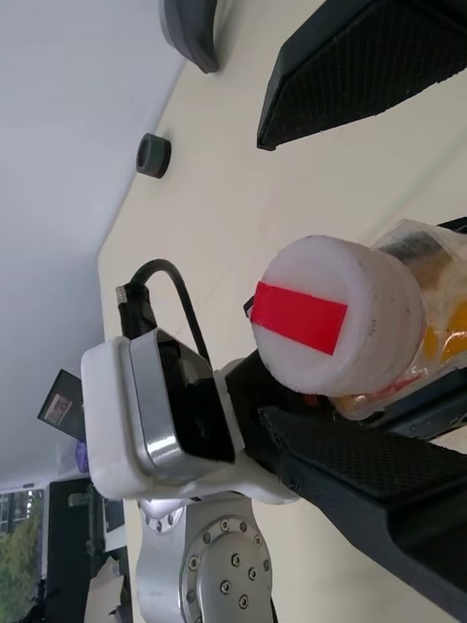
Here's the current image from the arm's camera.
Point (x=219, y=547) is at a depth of 17.8 cm.
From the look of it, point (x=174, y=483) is 11.5 cm from the camera.
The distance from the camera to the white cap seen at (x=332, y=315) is 8.3 cm.
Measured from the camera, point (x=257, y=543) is 19.3 cm away.
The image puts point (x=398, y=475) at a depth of 6.3 cm.
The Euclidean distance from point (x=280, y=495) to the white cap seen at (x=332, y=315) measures 10.2 cm.
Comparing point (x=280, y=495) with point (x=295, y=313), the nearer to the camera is point (x=295, y=313).
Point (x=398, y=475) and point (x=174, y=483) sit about 7.3 cm from each other.
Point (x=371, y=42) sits 6.4 cm from the camera.
